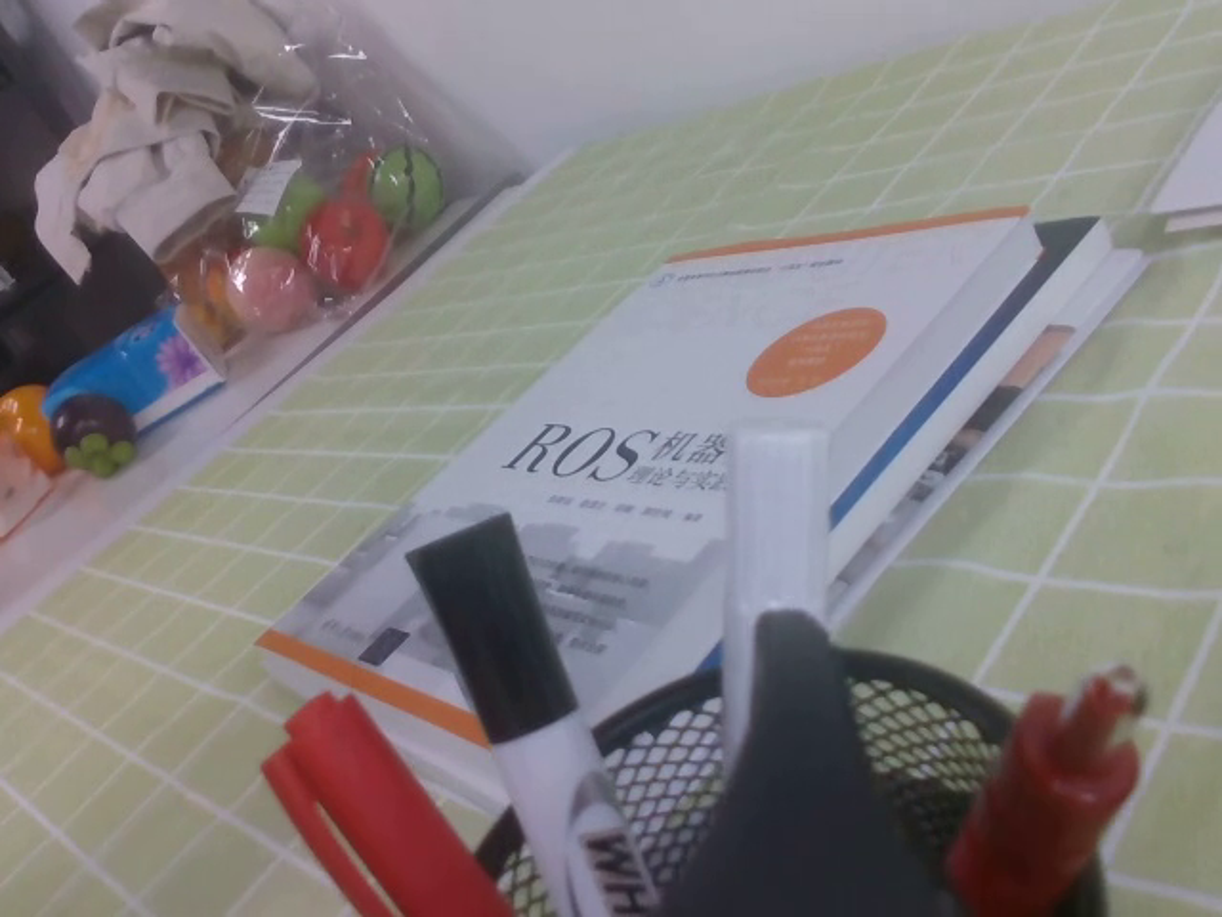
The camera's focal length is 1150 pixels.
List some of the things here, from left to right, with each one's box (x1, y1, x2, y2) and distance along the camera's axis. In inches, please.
beige cloth: [34, 90, 235, 283], 43.8 in
toy mangosteen: [52, 394, 137, 478], 37.9 in
beige cloth: [80, 38, 237, 122], 43.2 in
plastic bag: [160, 0, 445, 350], 43.1 in
white book: [260, 210, 1075, 808], 15.9 in
red marker: [263, 693, 514, 917], 6.0 in
red toy fruit: [300, 199, 390, 292], 40.4 in
red toy fruit: [342, 151, 380, 199], 43.3 in
black capped whiteboard marker: [407, 514, 659, 917], 6.6 in
white marker: [722, 422, 831, 774], 6.0 in
white book: [829, 250, 1148, 629], 15.9 in
red marker: [947, 665, 1148, 917], 4.2 in
white book: [1151, 103, 1222, 233], 15.5 in

